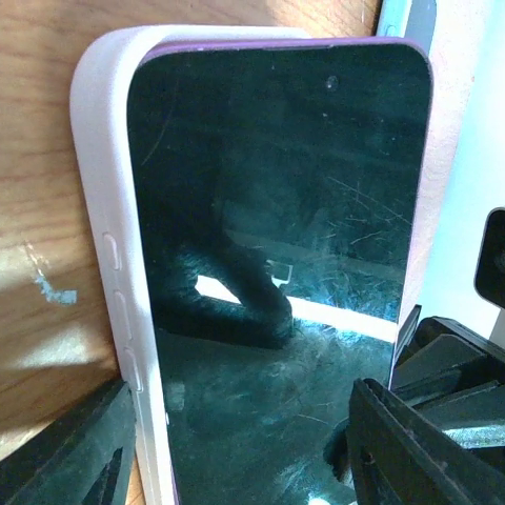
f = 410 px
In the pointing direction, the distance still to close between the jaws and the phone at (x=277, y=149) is 0.9 cm.
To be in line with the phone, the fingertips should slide 0.7 cm to the right.
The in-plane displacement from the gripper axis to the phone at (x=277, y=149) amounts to 0.7 cm to the right and 5.6 cm up.
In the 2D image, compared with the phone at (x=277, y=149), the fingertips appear lower.
